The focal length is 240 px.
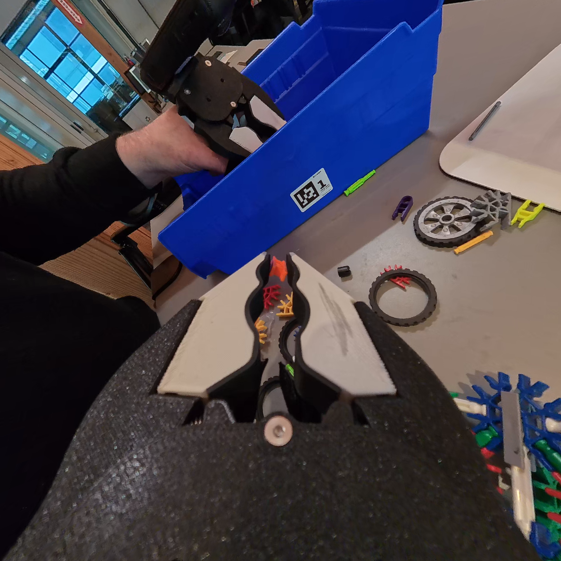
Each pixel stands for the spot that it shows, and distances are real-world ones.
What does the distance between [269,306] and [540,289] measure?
0.20 meters

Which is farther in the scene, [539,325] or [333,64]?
[333,64]

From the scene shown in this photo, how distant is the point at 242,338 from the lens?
0.258 feet

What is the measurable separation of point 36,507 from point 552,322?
338 mm

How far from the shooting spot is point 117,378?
0.07 metres

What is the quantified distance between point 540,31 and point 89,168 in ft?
1.59

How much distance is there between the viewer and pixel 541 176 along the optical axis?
16.5 cm

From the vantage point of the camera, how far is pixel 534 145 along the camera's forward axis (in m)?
0.18

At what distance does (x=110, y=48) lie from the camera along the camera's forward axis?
3.44m

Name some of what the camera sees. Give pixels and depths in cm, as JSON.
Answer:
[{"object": "small orange connector", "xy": [278, 268], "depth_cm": 19.8}, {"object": "green rod", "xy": [360, 183], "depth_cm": 25.0}, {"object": "white board", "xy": [516, 136], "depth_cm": 18.7}, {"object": "purple clip", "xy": [401, 208], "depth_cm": 20.9}, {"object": "yellow rod", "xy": [473, 241], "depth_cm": 16.9}, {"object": "black tyre", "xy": [403, 299], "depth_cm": 17.9}]

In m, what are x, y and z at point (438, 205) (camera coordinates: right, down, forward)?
(0.128, -0.061, 0.191)

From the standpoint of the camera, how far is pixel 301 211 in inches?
10.05

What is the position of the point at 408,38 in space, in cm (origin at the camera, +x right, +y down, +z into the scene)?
(9.1, -17.3, 16.8)

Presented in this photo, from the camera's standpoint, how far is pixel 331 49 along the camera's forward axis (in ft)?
1.01

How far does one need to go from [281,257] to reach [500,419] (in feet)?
0.68

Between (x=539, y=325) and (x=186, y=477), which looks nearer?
(x=186, y=477)

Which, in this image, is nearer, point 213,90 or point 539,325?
point 539,325

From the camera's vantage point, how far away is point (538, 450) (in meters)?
0.09
